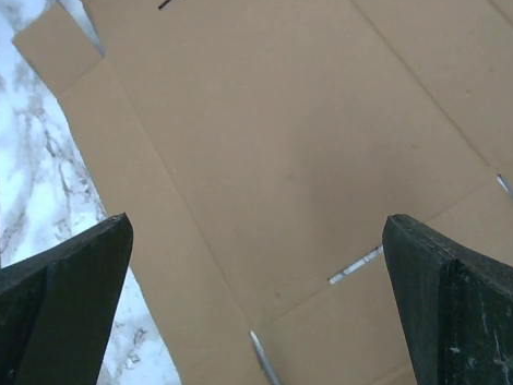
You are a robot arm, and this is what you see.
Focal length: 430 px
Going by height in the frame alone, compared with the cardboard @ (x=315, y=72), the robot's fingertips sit lower.
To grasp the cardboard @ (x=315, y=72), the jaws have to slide right.
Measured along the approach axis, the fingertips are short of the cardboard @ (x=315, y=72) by 18 centimeters.
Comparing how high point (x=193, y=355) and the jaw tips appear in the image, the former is lower.
